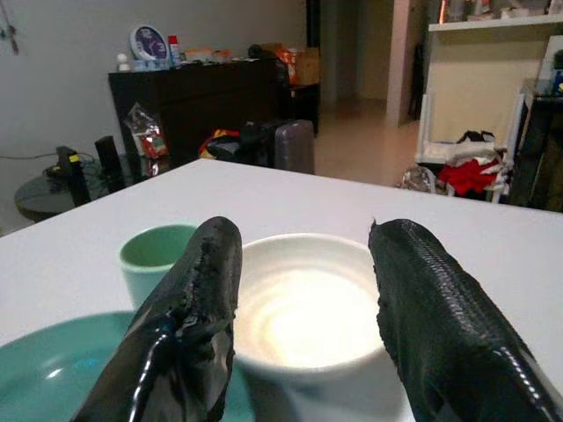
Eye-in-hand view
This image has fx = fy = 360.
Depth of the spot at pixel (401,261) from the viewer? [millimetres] Roughly 77 millimetres.
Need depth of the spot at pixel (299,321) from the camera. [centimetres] I'd say 30.1 centimetres.
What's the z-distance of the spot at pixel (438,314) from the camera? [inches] Somewhere near 2.4 inches.
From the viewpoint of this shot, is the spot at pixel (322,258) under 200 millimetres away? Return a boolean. false
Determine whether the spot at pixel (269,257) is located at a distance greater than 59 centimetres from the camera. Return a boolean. false
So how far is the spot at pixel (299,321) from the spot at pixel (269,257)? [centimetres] The distance is about 6.3 centimetres.
